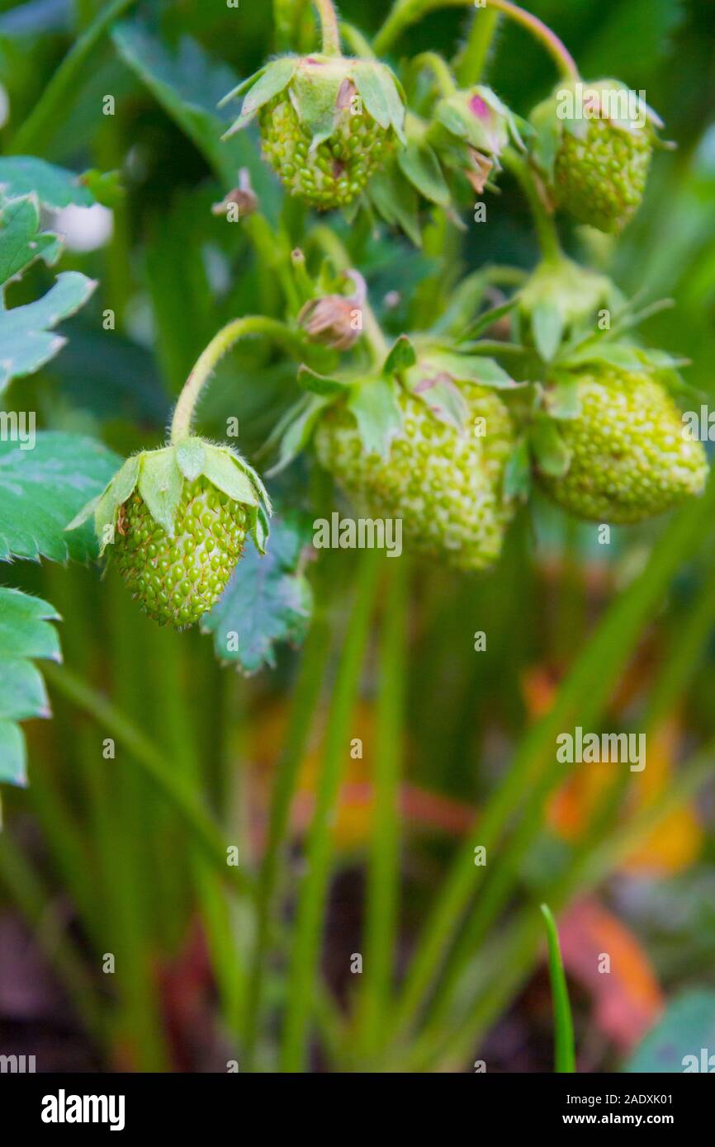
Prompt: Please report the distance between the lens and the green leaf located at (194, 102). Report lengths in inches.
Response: Roughly 11.4 in.

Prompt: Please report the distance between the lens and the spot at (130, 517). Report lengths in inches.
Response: Roughly 8.8 in.

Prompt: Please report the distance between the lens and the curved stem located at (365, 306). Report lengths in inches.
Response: Roughly 9.9 in.

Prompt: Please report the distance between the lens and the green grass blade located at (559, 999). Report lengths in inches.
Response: Roughly 9.1 in.

